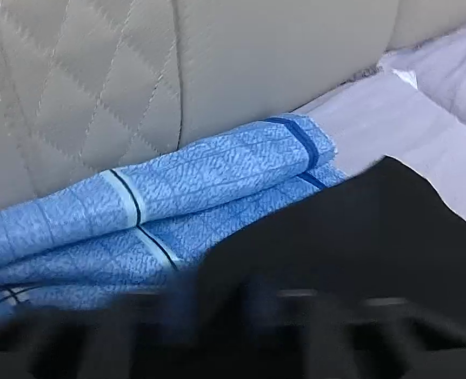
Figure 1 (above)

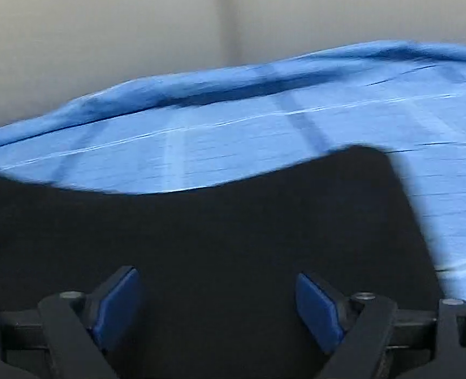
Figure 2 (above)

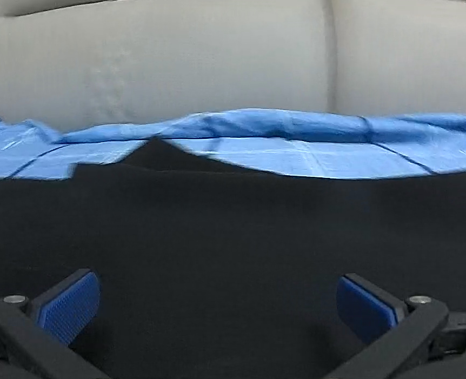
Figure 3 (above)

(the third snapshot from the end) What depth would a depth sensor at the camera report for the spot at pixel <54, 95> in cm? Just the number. 14.3
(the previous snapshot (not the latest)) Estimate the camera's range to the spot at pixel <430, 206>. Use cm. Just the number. 20.6
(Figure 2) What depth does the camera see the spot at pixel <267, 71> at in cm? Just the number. 43.7
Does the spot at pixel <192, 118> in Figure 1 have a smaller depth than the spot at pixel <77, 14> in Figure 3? yep
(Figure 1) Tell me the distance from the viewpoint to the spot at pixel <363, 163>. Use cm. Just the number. 24.1
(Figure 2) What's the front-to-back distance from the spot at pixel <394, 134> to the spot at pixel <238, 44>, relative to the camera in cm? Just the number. 20.8
